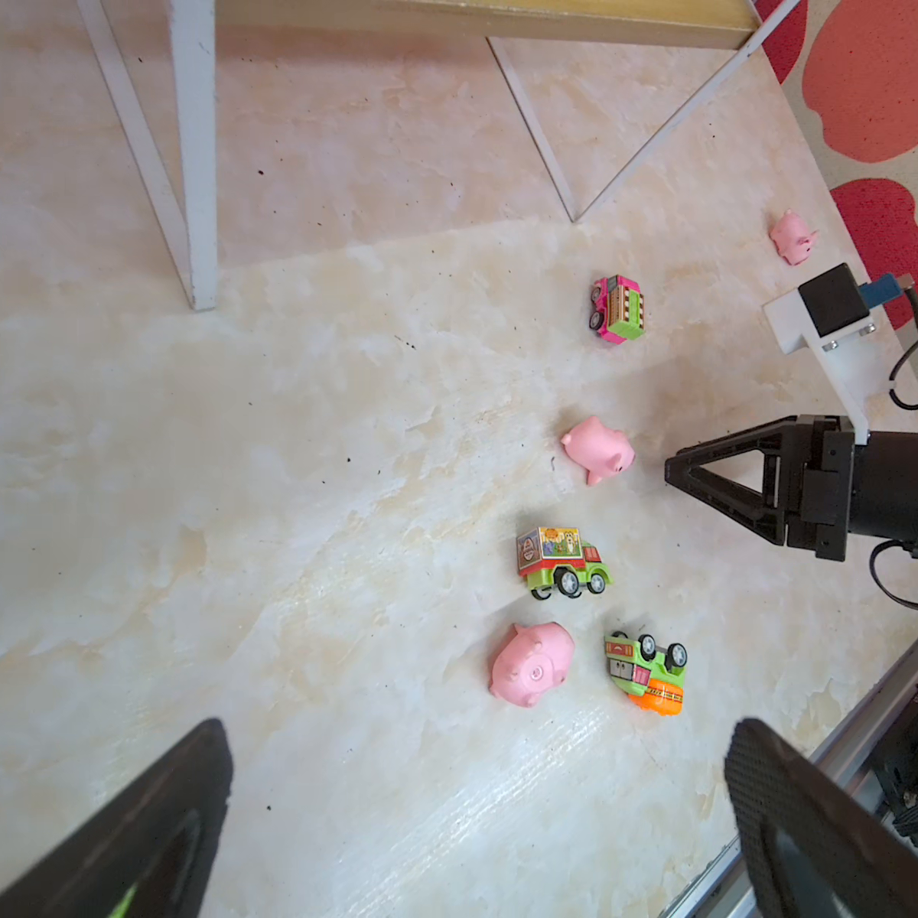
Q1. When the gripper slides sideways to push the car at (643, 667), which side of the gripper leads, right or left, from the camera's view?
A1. Right.

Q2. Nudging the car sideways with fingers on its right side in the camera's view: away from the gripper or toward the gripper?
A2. Toward the gripper.

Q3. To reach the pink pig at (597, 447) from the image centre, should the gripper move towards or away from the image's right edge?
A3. Towards.

